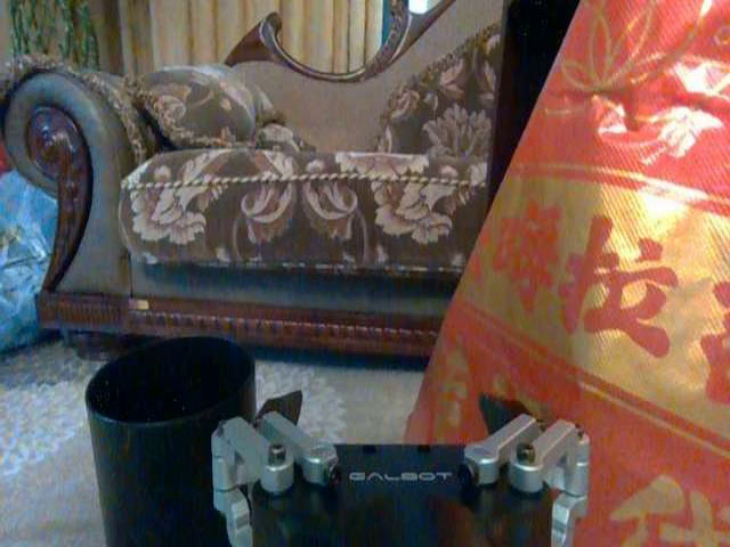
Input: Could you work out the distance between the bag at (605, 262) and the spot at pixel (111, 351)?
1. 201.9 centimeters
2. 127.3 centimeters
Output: 2.
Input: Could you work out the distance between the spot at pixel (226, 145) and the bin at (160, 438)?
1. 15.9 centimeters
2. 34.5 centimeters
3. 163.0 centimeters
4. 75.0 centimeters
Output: 4.
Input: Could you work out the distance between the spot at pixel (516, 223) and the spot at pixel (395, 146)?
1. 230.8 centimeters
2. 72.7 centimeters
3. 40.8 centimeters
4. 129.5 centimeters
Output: 4.
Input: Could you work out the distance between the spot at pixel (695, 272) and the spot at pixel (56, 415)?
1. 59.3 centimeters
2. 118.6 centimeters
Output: 2.
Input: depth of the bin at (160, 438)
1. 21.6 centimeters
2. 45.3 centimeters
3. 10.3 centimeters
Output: 2.
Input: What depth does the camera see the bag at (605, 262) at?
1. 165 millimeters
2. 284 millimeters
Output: 1.
